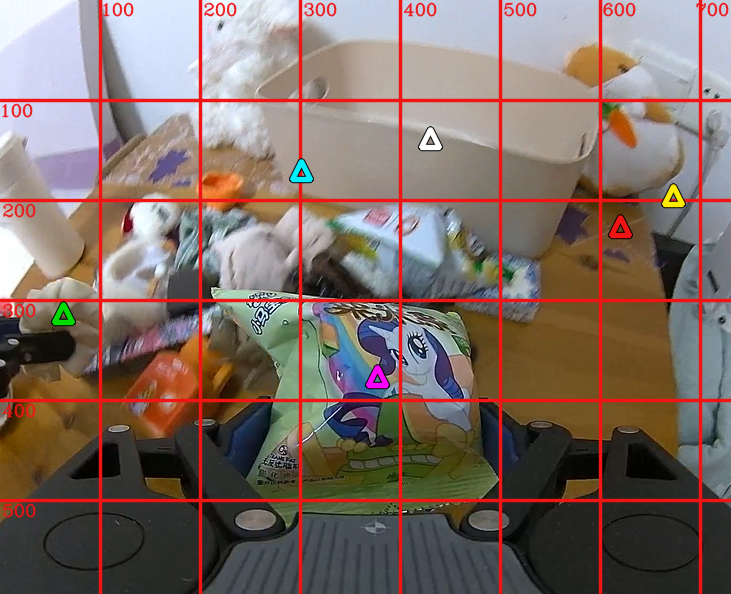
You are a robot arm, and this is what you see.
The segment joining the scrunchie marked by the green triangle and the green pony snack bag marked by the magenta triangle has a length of 21.7 cm.
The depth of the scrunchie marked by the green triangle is 20.1 cm.
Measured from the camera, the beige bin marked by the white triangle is 25.5 cm away.
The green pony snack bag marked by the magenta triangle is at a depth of 11.2 cm.
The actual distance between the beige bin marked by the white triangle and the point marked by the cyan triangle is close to 14.9 cm.
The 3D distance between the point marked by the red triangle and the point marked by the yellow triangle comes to 16.9 cm.
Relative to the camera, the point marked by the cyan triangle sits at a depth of 36.1 cm.
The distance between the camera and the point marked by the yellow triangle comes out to 40.9 cm.
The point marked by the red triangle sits 35.7 cm from the camera.
